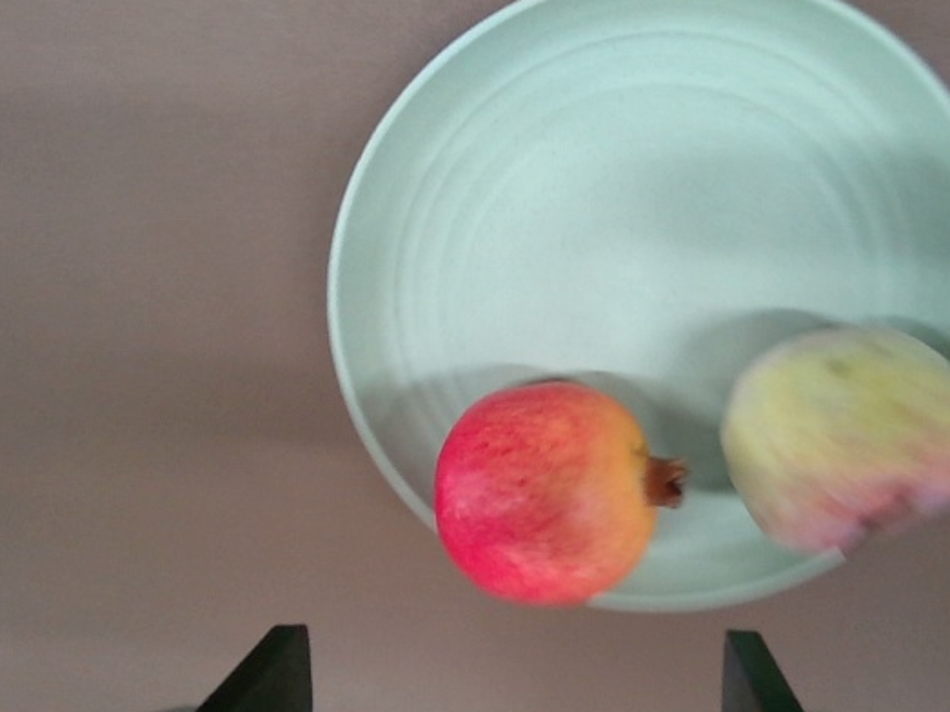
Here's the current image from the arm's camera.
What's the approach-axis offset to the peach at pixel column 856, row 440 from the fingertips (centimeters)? About 4.5 centimeters
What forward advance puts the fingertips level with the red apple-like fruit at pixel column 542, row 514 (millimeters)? About 58 millimeters
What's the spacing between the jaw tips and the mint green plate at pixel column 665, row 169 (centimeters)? About 15.7 centimeters
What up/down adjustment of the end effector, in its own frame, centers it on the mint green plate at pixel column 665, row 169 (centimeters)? 12.4 centimeters up
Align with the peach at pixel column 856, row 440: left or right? Right
